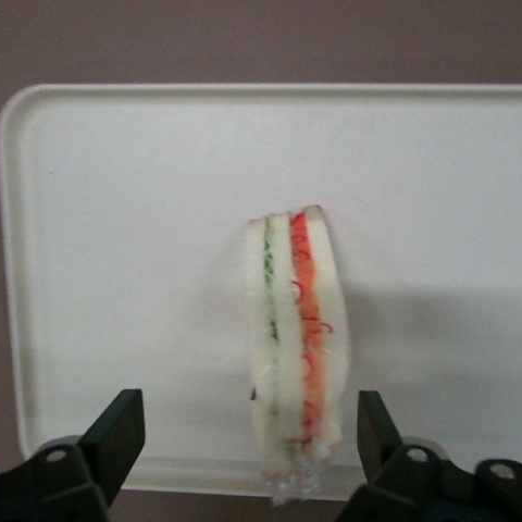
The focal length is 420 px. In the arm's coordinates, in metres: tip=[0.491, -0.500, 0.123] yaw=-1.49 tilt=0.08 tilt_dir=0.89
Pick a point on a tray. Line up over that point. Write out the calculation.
Tray: at (98, 218)
Going straight down, the gripper lands at: (263, 367)
Error right in the picture ≈ -0.115 m
Error up in the picture ≈ 0.072 m
Picture right, in the arm's axes = (cos(yaw), sin(yaw)) = (cos(-1.49), sin(-1.49)) = (0.081, -0.997)
Picture up, in the arm's axes = (-sin(yaw), cos(yaw)) = (0.997, 0.081)
Move = error right * picture right + error up * picture up = -0.115 * (0.081, -0.997) + 0.072 * (0.997, 0.081) = (0.062, 0.120) m
Goal = tip + move = (0.491, -0.500) + (0.062, 0.120) = (0.553, -0.380) m
Distance to move = sqrt(0.062^2 + 0.120^2) = 0.135 m
Lined up before moving (within 0.02 m)? 0.135 >= 0.02, so no
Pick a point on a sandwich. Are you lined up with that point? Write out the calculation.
Sandwich: at (297, 349)
Going straight down, the gripper lands at: (263, 367)
Error right in the picture ≈ 0.016 m
Error up in the picture ≈ 0.007 m
Picture right, in the arm's axes = (cos(yaw), sin(yaw)) = (cos(-1.49), sin(-1.49)) = (0.081, -0.997)
Picture up, in the arm's axes = (-sin(yaw), cos(yaw)) = (0.997, 0.081)
Move = error right * picture right + error up * picture up = 0.016 * (0.081, -0.997) + 0.007 * (0.997, 0.081) = (0.008, -0.015) m
Goal = tip + move = (0.491, -0.500) + (0.008, -0.015) = (0.499, -0.515) m
Distance to move = sqrt(0.008^2 + (-0.015)^2) = 0.017 m
Lined up (within 0.02 m)? 0.017 < 0.02, so yes
